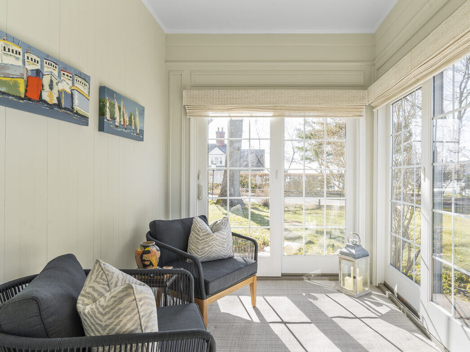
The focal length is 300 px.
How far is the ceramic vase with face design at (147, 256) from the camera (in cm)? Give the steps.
Endpoints: (147, 241), (147, 268)
Actual span ≈ 19.8 cm
Span in the image = 268 - 241 = 27 px
Depth = focal length * actual span / span in the image = 300 * 19.8 / 27 = 220.0 cm
